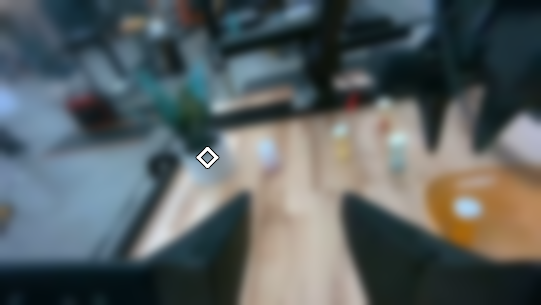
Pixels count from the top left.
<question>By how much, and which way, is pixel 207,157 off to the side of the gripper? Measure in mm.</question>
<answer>139 millimetres to the left.</answer>
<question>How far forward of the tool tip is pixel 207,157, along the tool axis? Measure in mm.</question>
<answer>401 millimetres.</answer>
